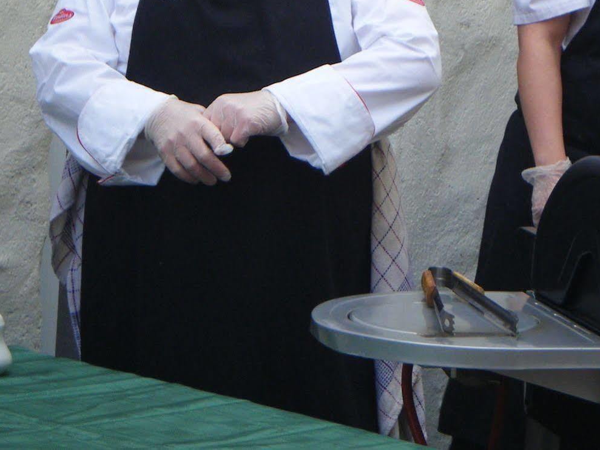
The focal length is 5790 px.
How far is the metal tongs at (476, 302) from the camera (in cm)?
785.4
